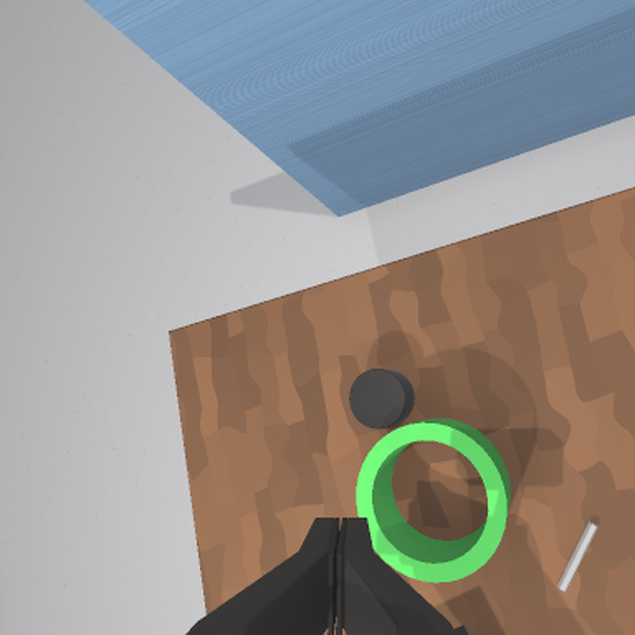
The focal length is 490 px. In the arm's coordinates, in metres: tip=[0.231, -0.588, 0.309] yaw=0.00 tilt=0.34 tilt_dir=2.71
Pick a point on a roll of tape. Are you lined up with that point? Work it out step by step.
Roll of tape: at (409, 541)
Spot straight below the gripper: (454, 454)
Offset right in the picture ≈ -0.028 m
Offset up in the picture ≈ -0.057 m
Picture right, in the arm's axes = (cos(yaw), sin(yaw)) = (cos(0.00), sin(0.00)) = (1.000, 0.000)
Picture up, in the arm's axes = (-sin(yaw), cos(yaw)) = (0.000, 1.000)
Move = offset right × picture right + offset up × picture up = -0.028 × (1.000, 0.000) + (-0.057) × (0.000, 1.000) = (-0.028, -0.057) m
New position = tip + move = (0.231, -0.588) + (-0.028, -0.057) = (0.203, -0.645) m
Distance to move = √((-0.028)² + (-0.057)²) = 0.064 m
Lined up (within 0.02 m)? 0.064 ≥ 0.02, so no
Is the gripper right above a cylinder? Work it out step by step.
Cylinder: at (381, 397)
Spot straight below the gripper: (454, 454)
Offset right in the picture ≈ -0.048 m
Offset up in the picture ≈ 0.041 m
Picture right, in the arm's axes = (cos(yaw), sin(yaw)) = (cos(0.00), sin(0.00)) = (1.000, 0.000)
Picture up, in the arm's axes = (-sin(yaw), cos(yaw)) = (0.000, 1.000)
Move = offset right × picture right + offset up × picture up = -0.048 × (1.000, 0.000) + 0.041 × (0.000, 1.000) = (-0.048, 0.041) m
New position = tip + move = (0.231, -0.588) + (-0.048, 0.041) = (0.183, -0.547) m
Distance to move = √((-0.048)² + 0.041²) = 0.063 m
Lined up (within 0.02 m)? 0.063 ≥ 0.02, so no
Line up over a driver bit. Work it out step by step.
Driver bit: at (577, 556)
Spot straight below the gripper: (454, 454)
Offset right in the picture ≈ 0.081 m
Offset up in the picture ≈ -0.062 m
Picture right, in the arm's axes = (cos(yaw), sin(yaw)) = (cos(0.00), sin(0.00)) = (1.000, 0.000)
Picture up, in the arm's axes = (-sin(yaw), cos(yaw)) = (0.000, 1.000)
Move = offset right × picture right + offset up × picture up = 0.081 × (1.000, 0.000) + (-0.062) × (0.000, 1.000) = (0.081, -0.062) m
New position = tip + move = (0.231, -0.588) + (0.081, -0.062) = (0.312, -0.650) m
Distance to move = √(0.081² + (-0.062)²) = 0.102 m
Lined up before the move (within 0.02 m)? 0.102 ≥ 0.02, so no
